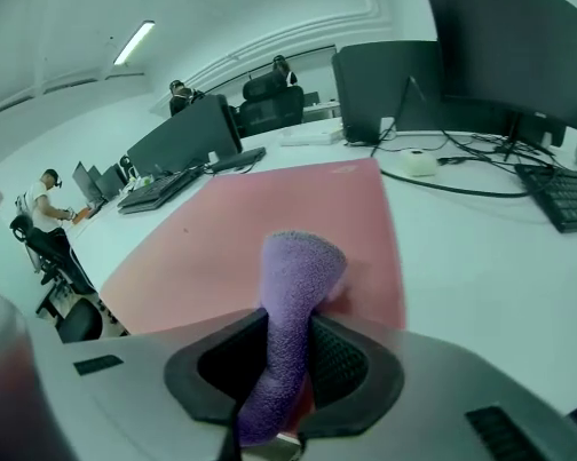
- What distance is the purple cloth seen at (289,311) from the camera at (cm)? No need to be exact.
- Approximately 9 cm.
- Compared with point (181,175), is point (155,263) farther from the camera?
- No.
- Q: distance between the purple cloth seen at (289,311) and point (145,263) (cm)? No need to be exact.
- Approximately 28 cm.
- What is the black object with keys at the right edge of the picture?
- A keyboard
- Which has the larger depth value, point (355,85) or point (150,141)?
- Point (150,141).
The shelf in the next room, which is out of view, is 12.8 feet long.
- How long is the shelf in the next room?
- The shelf in the next room is 12.8 feet long.
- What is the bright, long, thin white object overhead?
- A ceiling light
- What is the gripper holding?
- A rolled purple cloth
